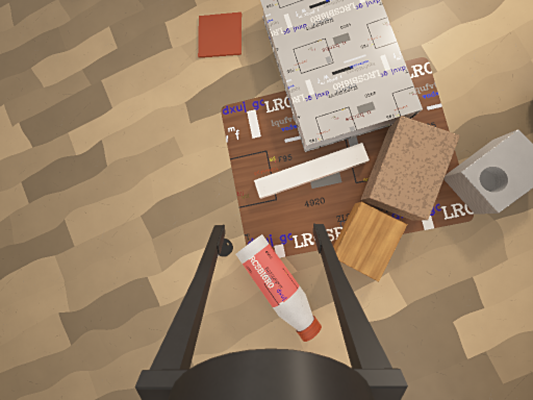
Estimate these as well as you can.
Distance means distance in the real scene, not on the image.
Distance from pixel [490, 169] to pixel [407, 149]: 10.4 centimetres
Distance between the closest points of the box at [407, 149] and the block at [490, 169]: 1.6 centimetres
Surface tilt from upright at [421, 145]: 90°
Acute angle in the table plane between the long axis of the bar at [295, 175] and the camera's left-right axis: 18°
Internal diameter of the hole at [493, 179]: 3.1 centimetres
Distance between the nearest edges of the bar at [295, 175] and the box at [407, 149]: 1.1 centimetres
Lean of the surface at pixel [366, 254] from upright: 90°
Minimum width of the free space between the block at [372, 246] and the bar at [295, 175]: 4.8 centimetres
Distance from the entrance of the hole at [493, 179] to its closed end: 1.7 centimetres
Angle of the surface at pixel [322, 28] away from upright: 90°
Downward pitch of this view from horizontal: 82°
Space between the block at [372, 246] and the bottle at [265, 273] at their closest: 5.5 centimetres
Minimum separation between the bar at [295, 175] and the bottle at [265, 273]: 5.0 centimetres
